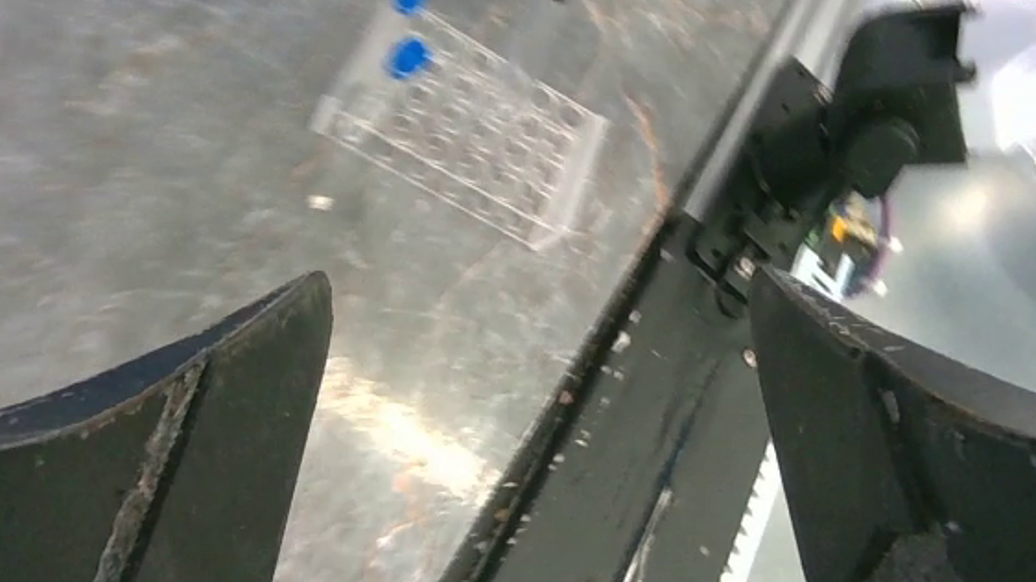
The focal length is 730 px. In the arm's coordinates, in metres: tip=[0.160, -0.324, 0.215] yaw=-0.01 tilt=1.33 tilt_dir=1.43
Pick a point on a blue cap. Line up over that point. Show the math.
Blue cap: at (410, 58)
Where the gripper would land: (337, 412)
Error right in the picture ≈ -0.004 m
Error up in the picture ≈ 0.126 m
Picture right, in the arm's axes = (cos(yaw), sin(yaw)) = (cos(-0.01), sin(-0.01)) = (1.000, -0.010)
Picture up, in the arm's axes = (-sin(yaw), cos(yaw)) = (0.010, 1.000)
Move = error right * picture right + error up * picture up = -0.004 * (1.000, -0.010) + 0.126 * (0.010, 1.000) = (-0.003, 0.126) m
Goal = tip + move = (0.160, -0.324) + (-0.003, 0.126) = (0.157, -0.198) m
Distance to move = sqrt((-0.003)^2 + 0.126^2) = 0.126 m
Lined up already (within 0.02 m)? 0.126 >= 0.02, so no
